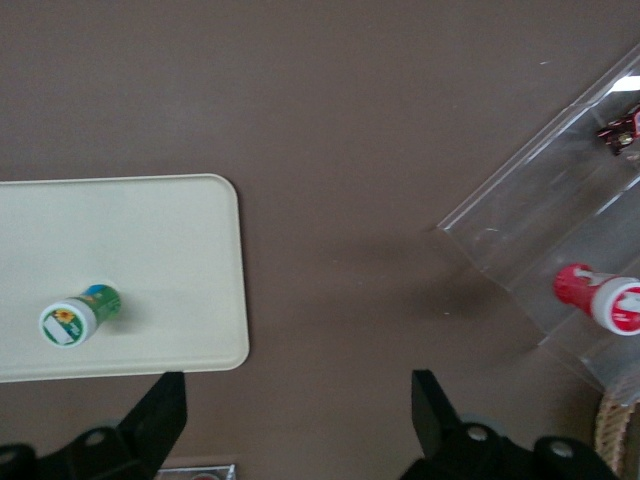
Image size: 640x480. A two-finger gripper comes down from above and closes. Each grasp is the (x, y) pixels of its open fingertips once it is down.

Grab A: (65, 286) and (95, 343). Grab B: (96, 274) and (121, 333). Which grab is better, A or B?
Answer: A

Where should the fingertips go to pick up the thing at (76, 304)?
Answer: [[59, 290], [98, 341]]

